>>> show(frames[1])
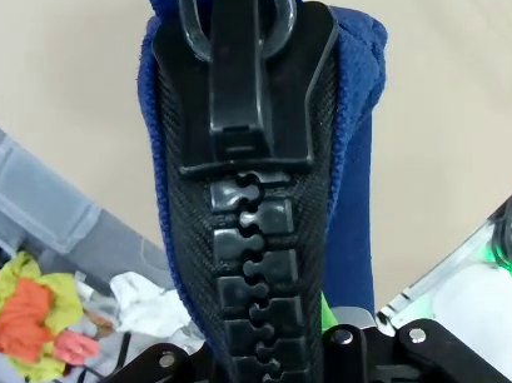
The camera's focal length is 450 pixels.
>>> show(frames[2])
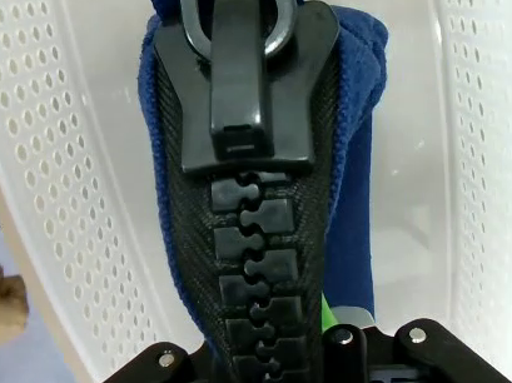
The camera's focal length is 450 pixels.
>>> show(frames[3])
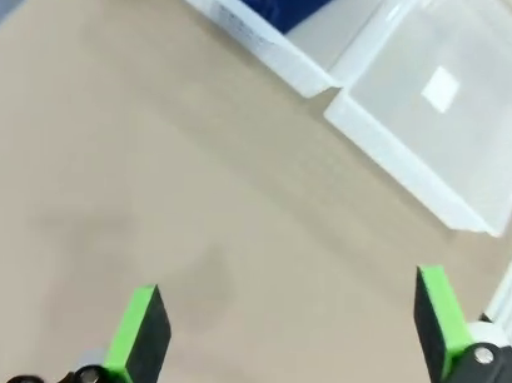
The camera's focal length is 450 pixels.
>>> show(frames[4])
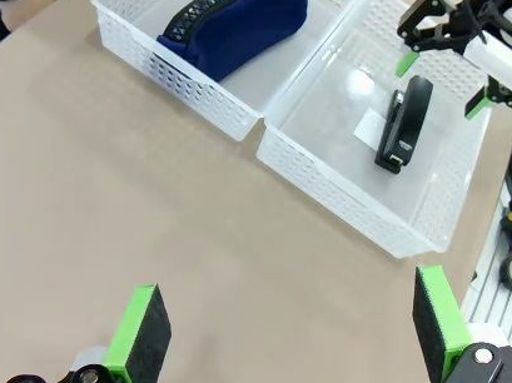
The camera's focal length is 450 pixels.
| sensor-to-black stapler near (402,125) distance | 50 cm |
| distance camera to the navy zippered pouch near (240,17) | 46 cm |
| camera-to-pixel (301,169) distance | 43 cm |
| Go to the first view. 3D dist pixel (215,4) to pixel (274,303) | 5 cm |
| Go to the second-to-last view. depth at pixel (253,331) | 41 cm |
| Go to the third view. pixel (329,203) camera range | 44 cm |
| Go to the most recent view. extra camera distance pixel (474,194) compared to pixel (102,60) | 8 cm |
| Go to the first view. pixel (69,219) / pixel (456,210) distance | 130 cm |
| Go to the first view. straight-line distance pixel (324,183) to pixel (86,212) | 147 cm |
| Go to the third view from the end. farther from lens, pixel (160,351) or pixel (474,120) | pixel (474,120) |
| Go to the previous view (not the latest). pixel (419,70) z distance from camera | 48 cm |
